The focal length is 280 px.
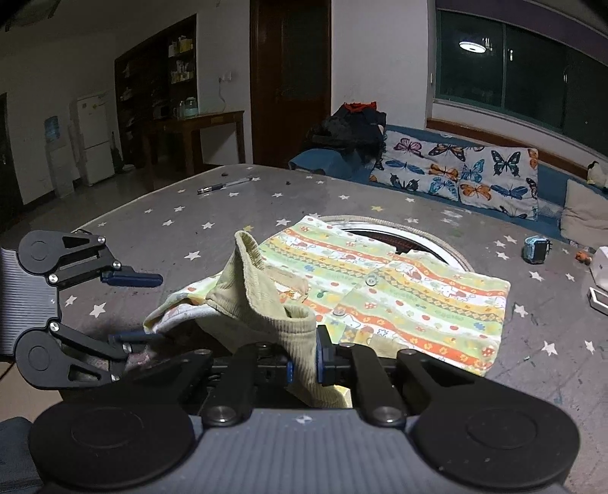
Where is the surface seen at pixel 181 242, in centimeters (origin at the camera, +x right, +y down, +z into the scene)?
(-19.7, -3.2, 42.0)

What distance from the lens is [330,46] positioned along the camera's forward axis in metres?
1.82

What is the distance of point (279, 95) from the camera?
93.38 inches

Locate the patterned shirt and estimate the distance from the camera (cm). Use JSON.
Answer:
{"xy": [399, 293], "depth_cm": 31.8}

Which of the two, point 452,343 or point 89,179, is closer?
point 452,343

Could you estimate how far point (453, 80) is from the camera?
1999 millimetres

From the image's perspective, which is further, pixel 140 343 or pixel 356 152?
pixel 356 152

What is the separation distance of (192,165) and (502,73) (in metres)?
3.03

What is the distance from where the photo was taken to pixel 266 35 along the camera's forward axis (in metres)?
2.08

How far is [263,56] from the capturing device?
7.153ft

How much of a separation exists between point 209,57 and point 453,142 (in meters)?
2.66

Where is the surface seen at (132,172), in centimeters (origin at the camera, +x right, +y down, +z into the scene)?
(-265.8, -139.0, 361.6)

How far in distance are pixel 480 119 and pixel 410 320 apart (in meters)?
2.53

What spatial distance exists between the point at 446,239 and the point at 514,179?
158.5 centimetres

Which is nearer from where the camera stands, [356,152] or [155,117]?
[356,152]

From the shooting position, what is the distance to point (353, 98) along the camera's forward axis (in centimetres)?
198.7

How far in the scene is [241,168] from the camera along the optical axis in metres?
0.80

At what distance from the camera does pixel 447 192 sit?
5.116ft
